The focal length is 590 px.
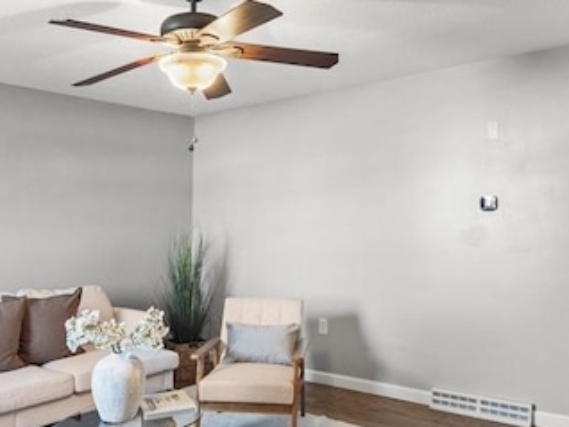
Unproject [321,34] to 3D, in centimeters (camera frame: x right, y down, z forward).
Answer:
(21, -104, 353)

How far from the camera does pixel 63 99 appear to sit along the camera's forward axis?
490 centimetres

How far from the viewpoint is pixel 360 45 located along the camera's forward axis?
377cm

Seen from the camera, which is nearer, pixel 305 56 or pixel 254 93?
pixel 305 56

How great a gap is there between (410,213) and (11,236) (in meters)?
3.09

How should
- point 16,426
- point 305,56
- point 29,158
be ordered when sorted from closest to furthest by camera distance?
point 305,56 < point 16,426 < point 29,158

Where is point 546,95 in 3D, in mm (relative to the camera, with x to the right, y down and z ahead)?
(1704, -760, 3936)

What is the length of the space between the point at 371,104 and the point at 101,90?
7.18ft

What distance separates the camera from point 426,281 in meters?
4.41

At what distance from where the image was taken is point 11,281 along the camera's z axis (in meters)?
4.47

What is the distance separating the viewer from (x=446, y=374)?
4279mm

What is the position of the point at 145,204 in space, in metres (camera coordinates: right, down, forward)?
(-1.31, -0.08, 5.51)

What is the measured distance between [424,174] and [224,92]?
190 cm

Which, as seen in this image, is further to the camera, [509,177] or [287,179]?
[287,179]

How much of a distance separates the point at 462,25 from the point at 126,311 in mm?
3061

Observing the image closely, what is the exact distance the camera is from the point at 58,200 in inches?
189

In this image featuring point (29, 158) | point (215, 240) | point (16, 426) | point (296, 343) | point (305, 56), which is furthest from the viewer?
point (215, 240)

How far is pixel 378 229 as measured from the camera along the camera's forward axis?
468cm

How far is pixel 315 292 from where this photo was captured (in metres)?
5.05

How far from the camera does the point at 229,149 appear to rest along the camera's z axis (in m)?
5.69

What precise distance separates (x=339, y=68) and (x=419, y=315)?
1923 mm

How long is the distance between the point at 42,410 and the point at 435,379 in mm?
2739

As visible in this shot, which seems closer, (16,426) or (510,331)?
(16,426)
